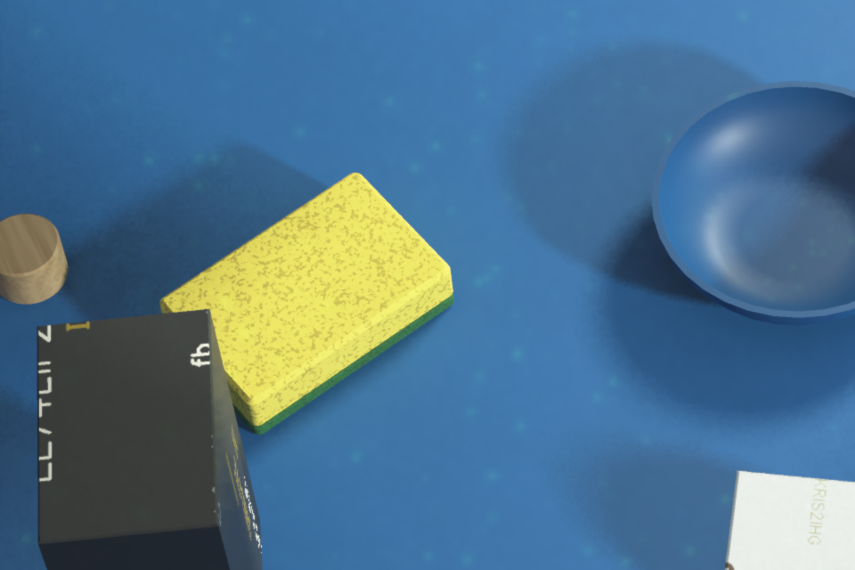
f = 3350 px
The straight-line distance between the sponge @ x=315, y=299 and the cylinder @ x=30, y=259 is 0.4 ft.
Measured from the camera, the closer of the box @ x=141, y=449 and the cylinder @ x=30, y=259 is the box.
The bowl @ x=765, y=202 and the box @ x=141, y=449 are 1.1 ft apart.
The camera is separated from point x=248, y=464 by 4.4 ft.
